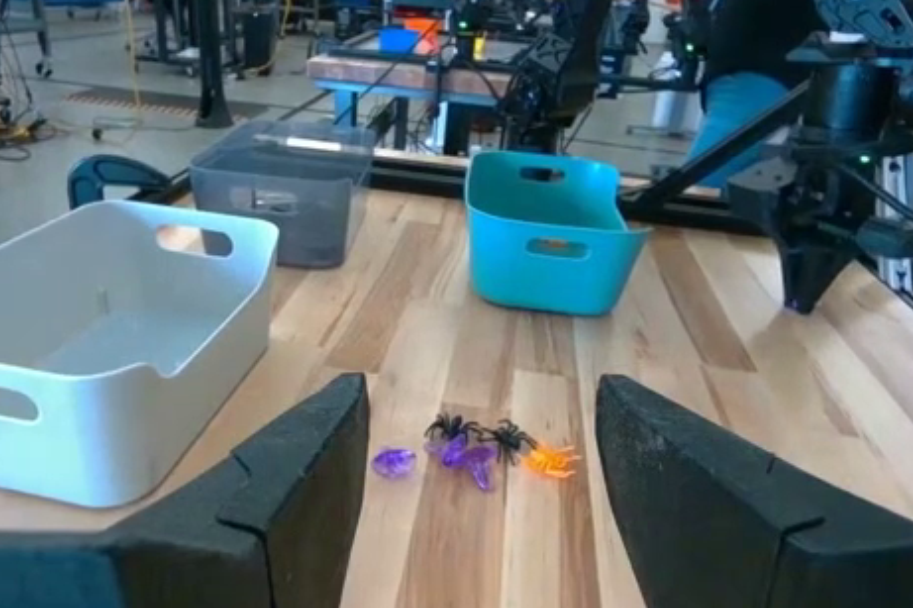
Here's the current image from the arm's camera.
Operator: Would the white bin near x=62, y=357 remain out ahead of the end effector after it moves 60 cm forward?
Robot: no
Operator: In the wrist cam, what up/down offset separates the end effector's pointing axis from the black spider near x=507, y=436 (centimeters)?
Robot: down: 14.8 cm
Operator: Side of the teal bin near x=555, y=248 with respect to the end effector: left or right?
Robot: right
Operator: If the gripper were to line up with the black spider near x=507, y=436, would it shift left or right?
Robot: right
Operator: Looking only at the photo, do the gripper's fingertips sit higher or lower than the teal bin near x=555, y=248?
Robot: lower
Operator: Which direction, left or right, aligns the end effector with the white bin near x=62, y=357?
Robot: left
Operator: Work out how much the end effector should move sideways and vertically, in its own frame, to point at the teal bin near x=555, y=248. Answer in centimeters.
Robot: right: 8.7 cm, down: 8.1 cm
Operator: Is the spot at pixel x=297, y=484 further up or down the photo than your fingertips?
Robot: down
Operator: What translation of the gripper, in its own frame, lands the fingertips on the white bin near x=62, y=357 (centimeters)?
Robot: left: 24.5 cm, down: 11.9 cm, forward: 27.0 cm
